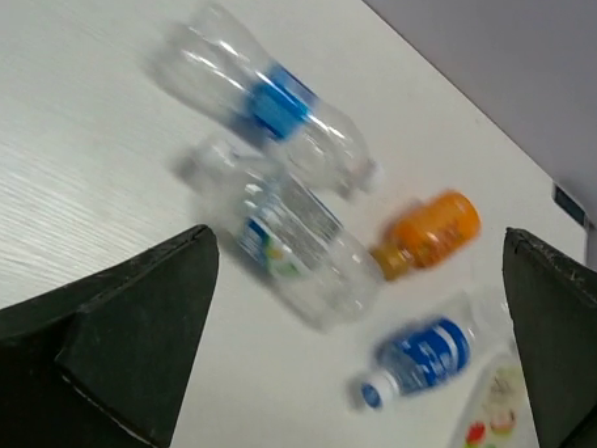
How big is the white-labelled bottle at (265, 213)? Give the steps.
Real size ≈ 22.6 cm
Edges: (200, 147), (364, 313)
Apparent size = sqrt((364 - 200)^2 + (313 - 147)^2) = 233 px
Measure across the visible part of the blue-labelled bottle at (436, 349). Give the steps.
Real size ≈ 6.2 cm
Edges: (419, 322), (453, 376)
Apparent size = sqrt((453 - 419)^2 + (376 - 322)^2) = 64 px
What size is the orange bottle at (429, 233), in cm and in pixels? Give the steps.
Real size ≈ 11.9 cm
Edges: (378, 263), (473, 208)
Apparent size = sqrt((473 - 378)^2 + (263 - 208)^2) = 110 px
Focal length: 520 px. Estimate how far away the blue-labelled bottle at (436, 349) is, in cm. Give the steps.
Distance from the camera = focal length * real size / apparent size = 520 * 6.2 / 64 = 50.4 cm
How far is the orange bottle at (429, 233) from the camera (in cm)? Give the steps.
Distance from the camera = focal length * real size / apparent size = 520 * 11.9 / 110 = 56.3 cm
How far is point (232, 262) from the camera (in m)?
0.43
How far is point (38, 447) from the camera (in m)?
0.07
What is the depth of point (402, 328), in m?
0.55
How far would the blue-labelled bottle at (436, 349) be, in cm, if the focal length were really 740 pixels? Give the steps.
Distance from the camera = focal length * real size / apparent size = 740 * 6.2 / 64 = 71.7 cm
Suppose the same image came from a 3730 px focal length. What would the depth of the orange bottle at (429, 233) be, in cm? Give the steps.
Distance from the camera = focal length * real size / apparent size = 3730 * 11.9 / 110 = 403.5 cm
